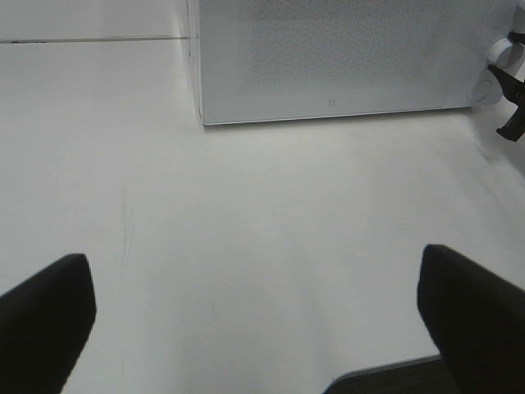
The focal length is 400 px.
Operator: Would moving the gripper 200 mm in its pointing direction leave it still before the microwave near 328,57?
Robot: Yes
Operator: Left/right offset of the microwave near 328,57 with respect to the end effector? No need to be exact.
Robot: 88 mm to the right
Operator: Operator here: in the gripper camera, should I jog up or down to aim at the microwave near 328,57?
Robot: Up
